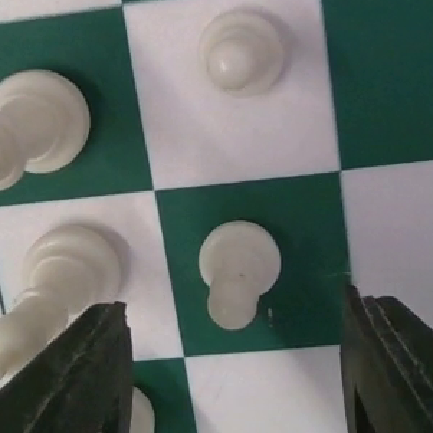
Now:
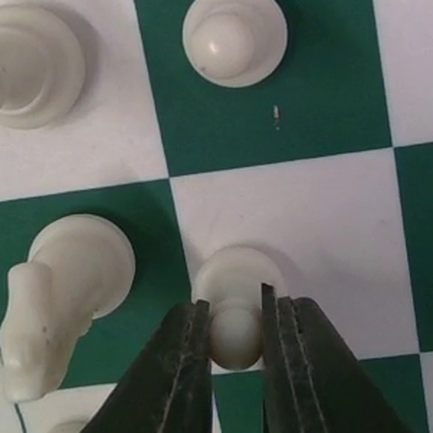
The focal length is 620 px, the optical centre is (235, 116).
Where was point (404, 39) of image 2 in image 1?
[373, 265]
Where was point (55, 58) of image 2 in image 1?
[100, 276]
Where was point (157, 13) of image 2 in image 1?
[180, 236]
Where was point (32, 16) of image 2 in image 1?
[82, 240]
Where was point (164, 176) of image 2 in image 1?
[181, 355]
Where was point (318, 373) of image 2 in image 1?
on the gripper
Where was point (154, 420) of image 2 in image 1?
on the gripper
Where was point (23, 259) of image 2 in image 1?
hidden
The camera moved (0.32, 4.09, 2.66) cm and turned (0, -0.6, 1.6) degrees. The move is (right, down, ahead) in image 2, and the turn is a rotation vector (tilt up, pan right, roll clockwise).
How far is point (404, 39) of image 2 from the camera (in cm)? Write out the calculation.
In image 1: (373, 265)
Lens distortion: small
With the camera's turn undone = (373, 265) rotated by (0, 0.6, -1.6) degrees = (384, 261)
Shift in y = 261 - 39 = 222 px
Pixels from centre = 261 - 116 = 145 px
Depth = (focal length * move down - pixels from centre * move ahead) / shift = (620 * 4.09 - 145 * 2.66) / 222 = (2535.8 - 385.7) / 222 = 2150.1 / 222 = 9.7 cm
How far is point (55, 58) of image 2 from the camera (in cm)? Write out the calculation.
In image 1: (100, 276)
Lens distortion: small
With the camera's turn undone = (100, 276) rotated by (0, 0.6, -1.6) degrees = (111, 279)
Shift in y = 279 - 58 = 221 px
Pixels from centre = 279 - 116 = 163 px
Depth = (focal length * move down - pixels from centre * move ahead) / shift = (620 * 4.09 - 163 * 2.66) / 221 = (2535.8 - 433.58) / 221 = 2102.22 / 221 = 9.5 cm
